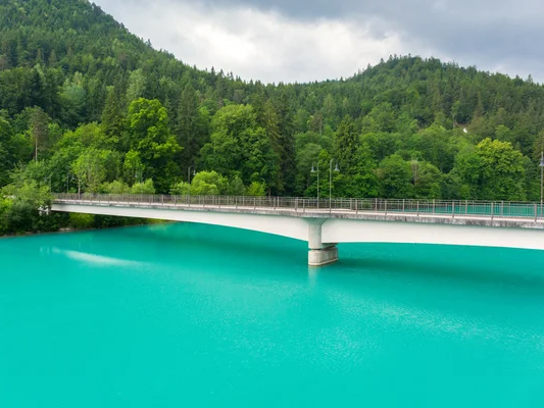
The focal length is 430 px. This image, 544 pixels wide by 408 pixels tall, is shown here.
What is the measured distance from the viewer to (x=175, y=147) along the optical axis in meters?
62.1

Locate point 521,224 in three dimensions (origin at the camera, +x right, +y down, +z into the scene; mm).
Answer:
(12638, 1062, 22031)

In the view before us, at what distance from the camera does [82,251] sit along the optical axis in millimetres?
37955

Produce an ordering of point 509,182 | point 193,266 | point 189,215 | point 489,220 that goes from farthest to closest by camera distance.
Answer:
point 509,182 → point 189,215 → point 193,266 → point 489,220

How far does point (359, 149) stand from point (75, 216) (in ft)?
139

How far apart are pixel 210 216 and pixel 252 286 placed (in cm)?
1208

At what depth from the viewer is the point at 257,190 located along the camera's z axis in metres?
60.1

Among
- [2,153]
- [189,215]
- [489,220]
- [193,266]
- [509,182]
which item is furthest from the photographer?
[509,182]

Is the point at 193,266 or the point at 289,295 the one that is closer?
the point at 289,295

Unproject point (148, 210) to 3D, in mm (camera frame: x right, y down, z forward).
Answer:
(-12219, 654, 41954)

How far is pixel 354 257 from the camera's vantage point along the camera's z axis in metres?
33.9

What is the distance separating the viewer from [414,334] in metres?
18.2

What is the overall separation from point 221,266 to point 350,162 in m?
40.2

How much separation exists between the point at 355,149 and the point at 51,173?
147 ft

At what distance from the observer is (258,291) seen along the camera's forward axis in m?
24.6

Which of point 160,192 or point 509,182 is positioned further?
point 509,182

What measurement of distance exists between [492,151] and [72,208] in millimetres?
71671

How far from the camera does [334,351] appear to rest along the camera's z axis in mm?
16331

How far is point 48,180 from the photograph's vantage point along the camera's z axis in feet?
192

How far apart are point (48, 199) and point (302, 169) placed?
3880 cm

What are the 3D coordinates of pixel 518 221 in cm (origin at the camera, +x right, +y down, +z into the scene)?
(1264, 91, 2222)

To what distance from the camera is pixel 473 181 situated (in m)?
80.4

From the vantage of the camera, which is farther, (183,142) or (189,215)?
(183,142)
